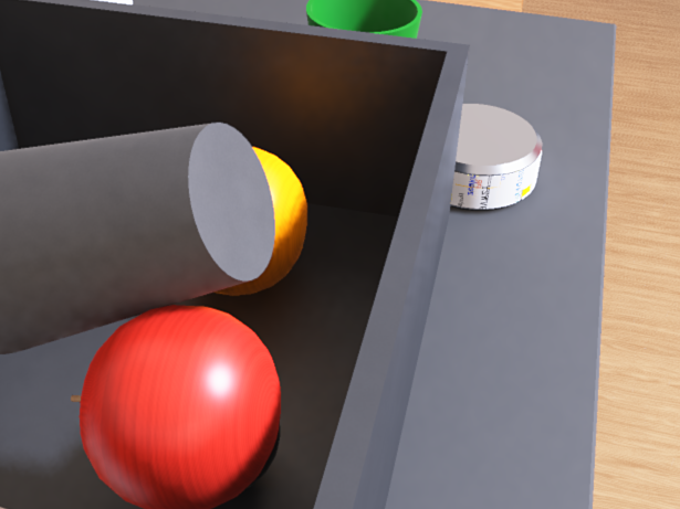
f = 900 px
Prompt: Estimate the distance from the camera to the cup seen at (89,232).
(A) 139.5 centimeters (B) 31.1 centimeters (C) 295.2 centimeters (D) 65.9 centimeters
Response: (B) 31.1 centimeters

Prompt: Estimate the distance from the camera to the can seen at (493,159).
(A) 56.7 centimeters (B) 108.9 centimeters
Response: (A) 56.7 centimeters

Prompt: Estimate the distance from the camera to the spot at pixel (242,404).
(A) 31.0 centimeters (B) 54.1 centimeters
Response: (A) 31.0 centimeters

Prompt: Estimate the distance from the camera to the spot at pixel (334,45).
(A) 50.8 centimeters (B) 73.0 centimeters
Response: (A) 50.8 centimeters

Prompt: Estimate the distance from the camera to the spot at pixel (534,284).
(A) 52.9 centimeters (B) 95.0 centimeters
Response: (A) 52.9 centimeters

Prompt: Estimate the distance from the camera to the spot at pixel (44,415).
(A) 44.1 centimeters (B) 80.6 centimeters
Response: (A) 44.1 centimeters

